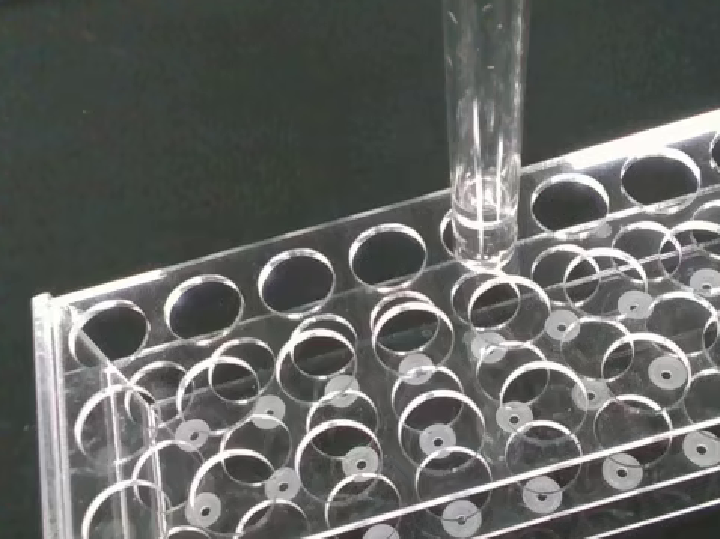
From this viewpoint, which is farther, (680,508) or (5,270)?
(5,270)

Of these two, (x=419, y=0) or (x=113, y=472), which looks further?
(x=419, y=0)

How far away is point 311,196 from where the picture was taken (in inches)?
13.25

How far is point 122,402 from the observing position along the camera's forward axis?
249mm

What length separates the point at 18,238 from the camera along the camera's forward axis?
0.347 meters

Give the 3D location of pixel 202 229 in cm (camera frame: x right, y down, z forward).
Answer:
(-5.7, -1.4, 33.6)

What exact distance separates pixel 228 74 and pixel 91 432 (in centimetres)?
19.0

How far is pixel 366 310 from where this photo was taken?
0.772 feet

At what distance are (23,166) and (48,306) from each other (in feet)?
0.484

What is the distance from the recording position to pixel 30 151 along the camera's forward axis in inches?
14.52

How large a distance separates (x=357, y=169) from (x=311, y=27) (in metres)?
0.078

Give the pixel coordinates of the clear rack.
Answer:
[411, 422]

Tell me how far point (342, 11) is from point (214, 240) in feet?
0.389

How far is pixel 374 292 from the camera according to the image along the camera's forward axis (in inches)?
9.22

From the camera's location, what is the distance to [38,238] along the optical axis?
34.5 cm

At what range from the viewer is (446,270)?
0.238m

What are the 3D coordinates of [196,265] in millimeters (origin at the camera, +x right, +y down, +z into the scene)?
(-42, -1, 239)

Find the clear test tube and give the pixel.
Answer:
(484, 91)
